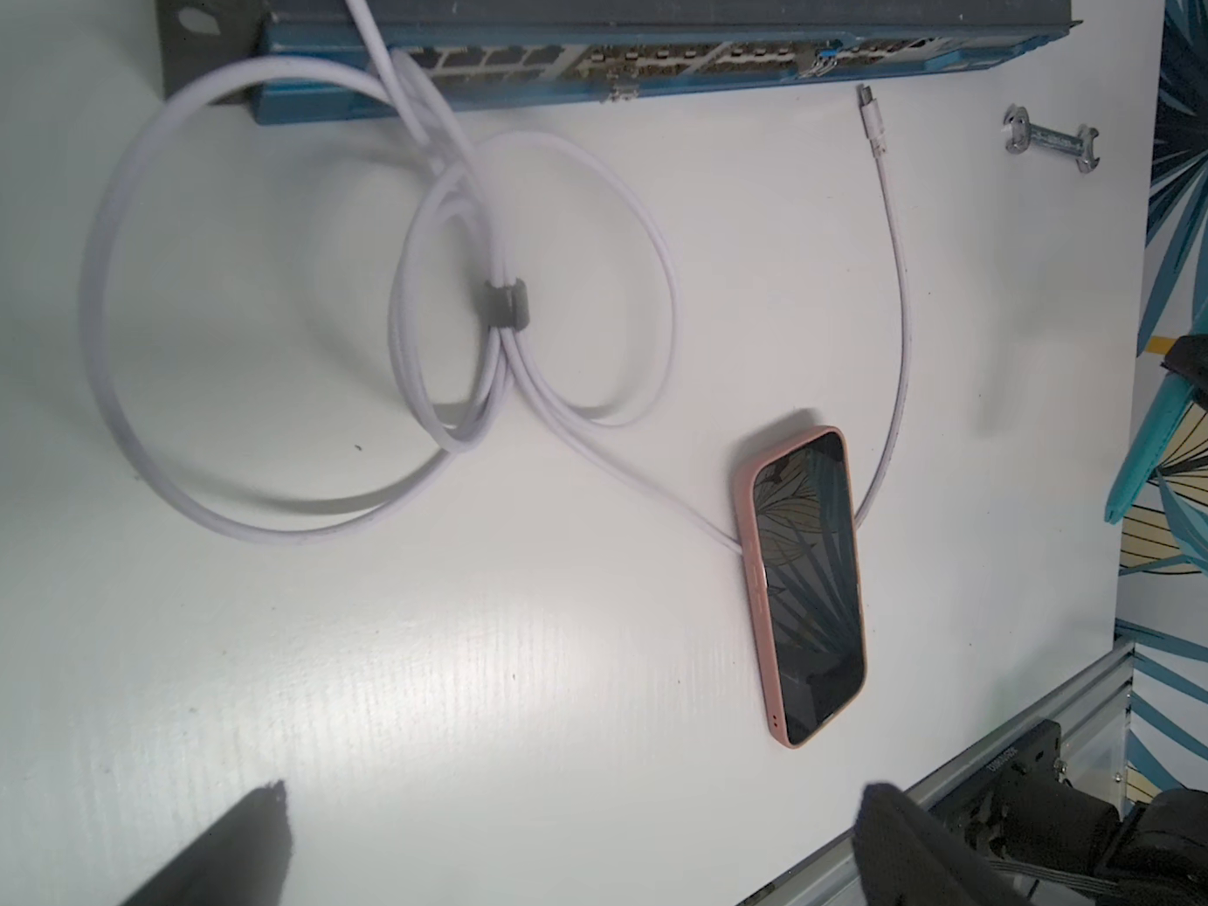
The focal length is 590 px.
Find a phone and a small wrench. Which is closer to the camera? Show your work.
Phone: at (795, 524), depth ≈ 29.1 cm
Small wrench: at (1028, 134), depth ≈ 40.3 cm
Depths: 29.1 < 40.3
Closer: phone
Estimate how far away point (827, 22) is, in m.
0.226
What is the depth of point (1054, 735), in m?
0.497
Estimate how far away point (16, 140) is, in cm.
14.0
